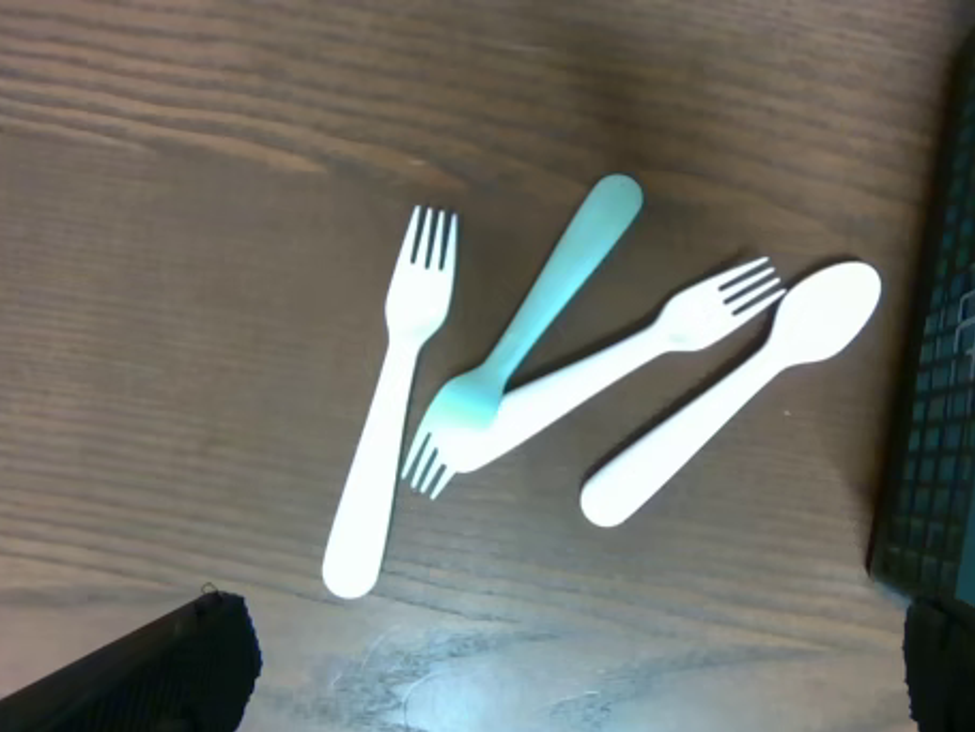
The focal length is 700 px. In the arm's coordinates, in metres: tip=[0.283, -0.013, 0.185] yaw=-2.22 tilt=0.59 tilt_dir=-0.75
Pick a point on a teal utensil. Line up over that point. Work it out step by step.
Teal utensil: pixel (465, 407)
Spot straight below the gripper: (533, 527)
Error right in the picture: about -0.029 m
Error up in the picture: about 0.048 m
Picture right, in the arm's axes = (cos(yaw), sin(yaw)) = (cos(-2.22), sin(-2.22)) = (-0.605, -0.797)
Picture up, in the arm's axes = (-sin(yaw), cos(yaw)) = (0.797, -0.605)
Move = error right * picture right + error up * picture up = -0.029 * (-0.605, -0.797) + 0.048 * (0.797, -0.605) = (0.056, -0.006) m
New position = tip + move = (0.283, -0.013) + (0.056, -0.006) = (0.339, -0.019) m
Distance to move = sqrt(0.056^2 + (-0.006)^2) = 0.056 m
Lined up before moving (within 0.02 m)? 0.056 >= 0.02, so no
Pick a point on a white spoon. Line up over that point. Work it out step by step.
White spoon: pixel (826, 309)
Spot straight below the gripper: (533, 527)
Error right in the picture: about 0.125 m
Error up in the picture: about 0.095 m
Picture right, in the arm's axes = (cos(yaw), sin(yaw)) = (cos(-2.22), sin(-2.22)) = (-0.605, -0.797)
Picture up, in the arm's axes = (-sin(yaw), cos(yaw)) = (0.797, -0.605)
Move = error right * picture right + error up * picture up = 0.125 * (-0.605, -0.797) + 0.095 * (0.797, -0.605) = (0.000, -0.157) m
New position = tip + move = (0.283, -0.013) + (0.000, -0.157) = (0.283, -0.170) m
Distance to move = sqrt(0.000^2 + (-0.157)^2) = 0.157 m
Lined up before moving (within 0.02 m)? 0.157 >= 0.02, so no
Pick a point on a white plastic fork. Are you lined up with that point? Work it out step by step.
White plastic fork: pixel (426, 266)
Spot straight below the gripper: (533, 527)
Error right in the picture: about -0.048 m
Error up in the picture: about 0.109 m
Picture right, in the arm's axes = (cos(yaw), sin(yaw)) = (cos(-2.22), sin(-2.22)) = (-0.605, -0.797)
Picture up, in the arm's axes = (-sin(yaw), cos(yaw)) = (0.797, -0.605)
Move = error right * picture right + error up * picture up = -0.048 * (-0.605, -0.797) + 0.109 * (0.797, -0.605) = (0.116, -0.028) m
New position = tip + move = (0.283, -0.013) + (0.116, -0.028) = (0.399, -0.041) m
Distance to move = sqrt(0.116^2 + (-0.028)^2) = 0.119 m
Lined up (within 0.02 m)? 0.119 >= 0.02, so no
